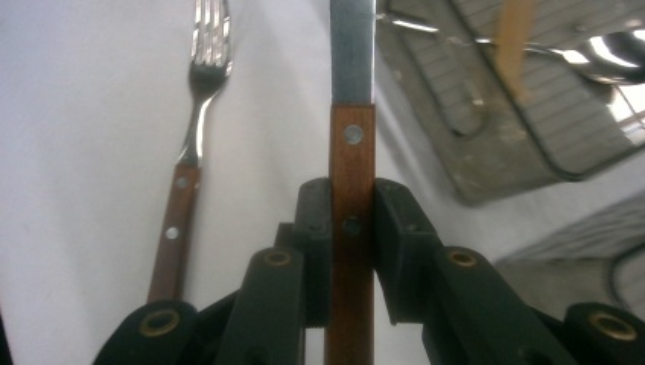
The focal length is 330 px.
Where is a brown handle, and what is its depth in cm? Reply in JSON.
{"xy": [166, 285], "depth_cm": 16.6}
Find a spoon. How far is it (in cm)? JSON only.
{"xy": [607, 57], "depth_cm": 19.5}
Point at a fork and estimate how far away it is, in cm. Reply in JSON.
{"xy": [212, 64], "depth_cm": 20.2}
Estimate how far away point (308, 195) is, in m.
0.086
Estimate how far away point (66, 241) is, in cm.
17.6
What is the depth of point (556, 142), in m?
0.199
